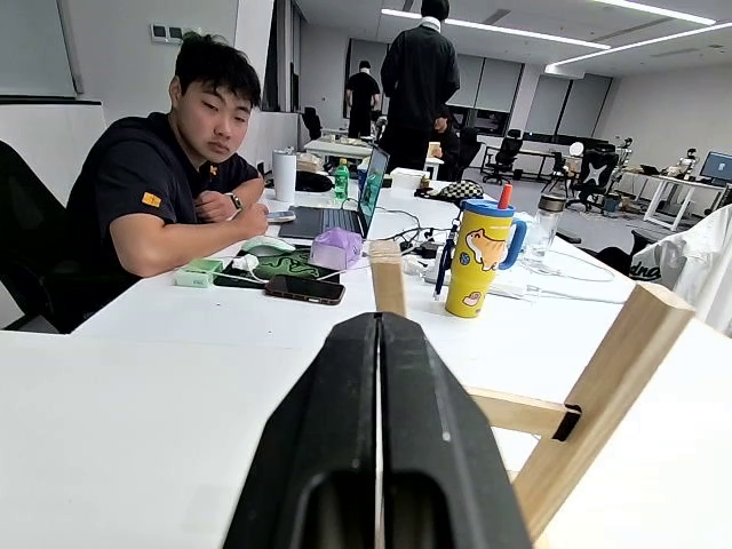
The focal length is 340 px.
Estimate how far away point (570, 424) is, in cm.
16.9
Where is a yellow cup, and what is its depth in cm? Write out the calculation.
Pixel: (486, 223)
Edges: (476, 316), (496, 203)
Size in the image = sqrt((496 - 476)^2 + (316 - 203)^2) = 115 px
Real size: about 20.6 cm
Distance from the camera = focal length * real size / size in the image = 340 * 20.6 / 115 = 60.9 cm
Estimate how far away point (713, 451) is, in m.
0.418
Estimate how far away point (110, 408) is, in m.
0.379
